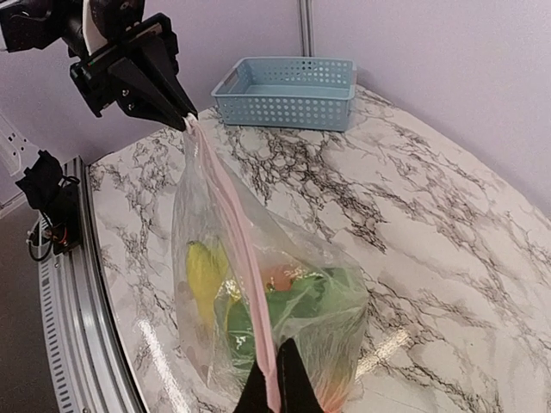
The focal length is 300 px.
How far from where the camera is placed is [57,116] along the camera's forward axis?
0.586m

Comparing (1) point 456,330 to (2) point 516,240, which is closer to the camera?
(1) point 456,330

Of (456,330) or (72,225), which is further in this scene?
(72,225)

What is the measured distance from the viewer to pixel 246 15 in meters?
0.684

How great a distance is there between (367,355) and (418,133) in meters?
0.461

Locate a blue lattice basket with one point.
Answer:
(288, 90)

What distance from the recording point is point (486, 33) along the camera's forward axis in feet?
1.200

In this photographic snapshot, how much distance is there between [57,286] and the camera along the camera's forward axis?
0.417m

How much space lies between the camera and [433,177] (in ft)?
1.570

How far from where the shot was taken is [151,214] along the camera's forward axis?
1.644 ft

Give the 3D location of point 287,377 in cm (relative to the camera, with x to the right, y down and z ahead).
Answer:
(0.5, 4.7, 7.1)

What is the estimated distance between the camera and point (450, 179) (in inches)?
18.54

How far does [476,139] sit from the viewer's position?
498 millimetres

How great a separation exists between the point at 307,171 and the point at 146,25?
373mm

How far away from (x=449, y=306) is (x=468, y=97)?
0.409 m

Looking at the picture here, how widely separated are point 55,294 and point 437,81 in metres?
0.845

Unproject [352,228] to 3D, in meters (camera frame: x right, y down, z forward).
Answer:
(0.127, 0.036, 0.434)

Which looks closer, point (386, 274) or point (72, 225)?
point (386, 274)
